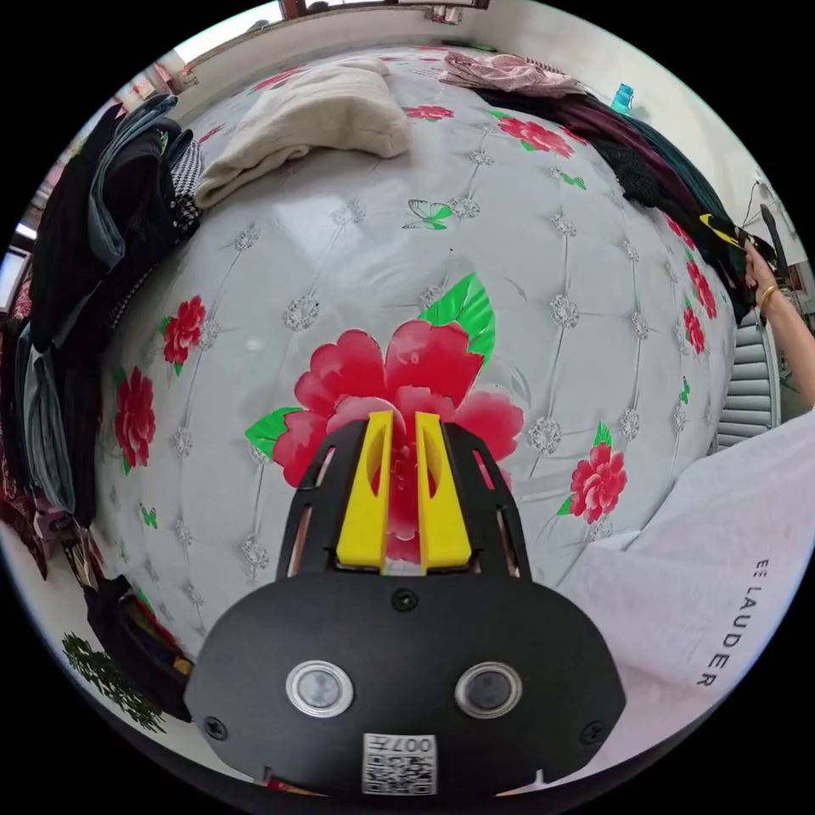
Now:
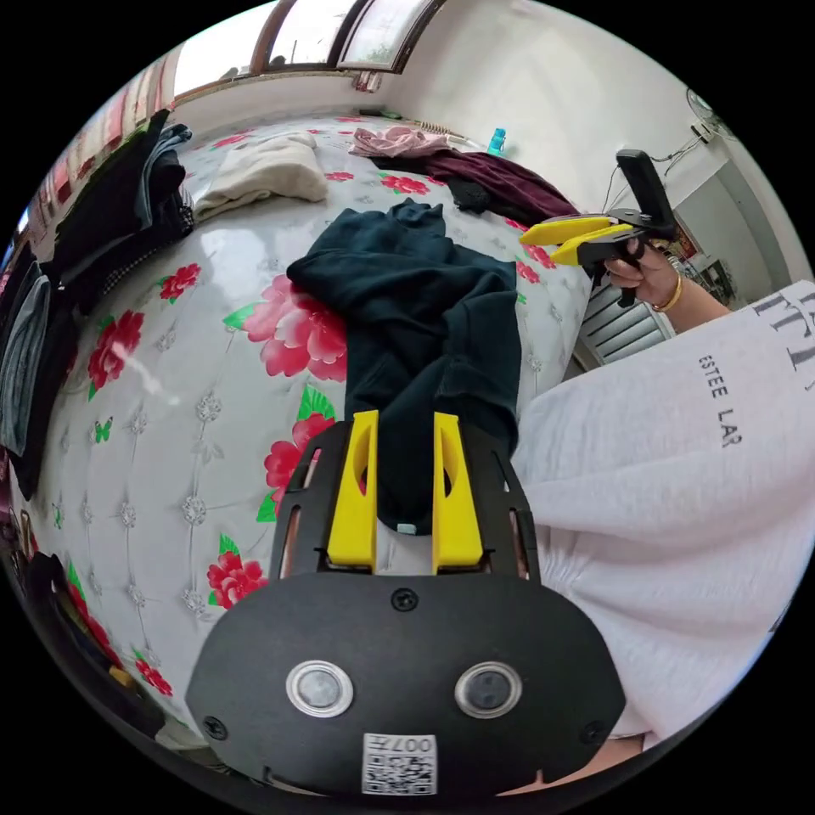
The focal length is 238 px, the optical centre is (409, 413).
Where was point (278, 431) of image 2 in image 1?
hidden
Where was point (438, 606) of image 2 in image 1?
on the gripper
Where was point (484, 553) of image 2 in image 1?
on the gripper
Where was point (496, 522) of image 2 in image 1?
on the gripper
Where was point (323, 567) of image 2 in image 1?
on the gripper
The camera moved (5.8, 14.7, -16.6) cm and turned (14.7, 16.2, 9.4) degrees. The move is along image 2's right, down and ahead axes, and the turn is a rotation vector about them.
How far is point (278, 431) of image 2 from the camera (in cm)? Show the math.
Same point in image 1: hidden, so can't triangulate
Depth by eye ≈ 22.4 cm
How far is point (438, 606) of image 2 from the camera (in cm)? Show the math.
Same point in image 1: it moves with the camera, so can't triangulate
Depth by eye ≈ 4.4 cm
